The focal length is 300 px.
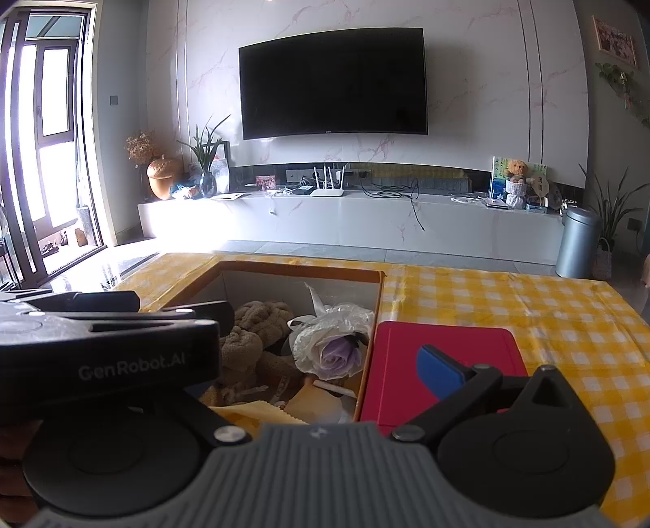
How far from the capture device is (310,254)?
69.41 inches

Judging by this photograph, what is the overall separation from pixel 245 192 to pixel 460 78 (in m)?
1.65

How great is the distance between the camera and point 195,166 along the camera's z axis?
2.20m

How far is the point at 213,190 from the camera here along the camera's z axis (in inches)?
82.26

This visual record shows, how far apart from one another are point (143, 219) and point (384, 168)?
1998mm

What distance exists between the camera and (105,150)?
1970 millimetres

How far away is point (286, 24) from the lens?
1.55 meters

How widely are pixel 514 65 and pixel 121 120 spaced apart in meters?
3.08

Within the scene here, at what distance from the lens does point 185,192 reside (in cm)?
212.2

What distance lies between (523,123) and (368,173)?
1106 millimetres

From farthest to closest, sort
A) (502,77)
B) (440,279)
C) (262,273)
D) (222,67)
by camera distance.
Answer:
(222,67) > (502,77) > (440,279) > (262,273)

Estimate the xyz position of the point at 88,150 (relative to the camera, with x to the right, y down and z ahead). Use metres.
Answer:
(-1.989, -1.075, 1.886)

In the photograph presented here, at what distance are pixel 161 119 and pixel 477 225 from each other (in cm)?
255.9

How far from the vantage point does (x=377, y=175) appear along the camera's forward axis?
1884 millimetres

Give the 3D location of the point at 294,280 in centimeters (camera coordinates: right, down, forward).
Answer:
(-3.1, 0.6, 36.6)

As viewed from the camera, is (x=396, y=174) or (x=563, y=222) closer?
(x=563, y=222)

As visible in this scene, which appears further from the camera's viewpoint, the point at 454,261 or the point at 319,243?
the point at 319,243

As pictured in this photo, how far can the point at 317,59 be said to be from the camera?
5.041ft

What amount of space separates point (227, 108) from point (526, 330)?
2267 millimetres

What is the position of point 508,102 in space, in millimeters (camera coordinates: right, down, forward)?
(1163, -1065, 1393)

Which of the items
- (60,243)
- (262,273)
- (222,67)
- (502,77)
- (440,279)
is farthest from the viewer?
(60,243)

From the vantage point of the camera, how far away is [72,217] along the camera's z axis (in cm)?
264.4
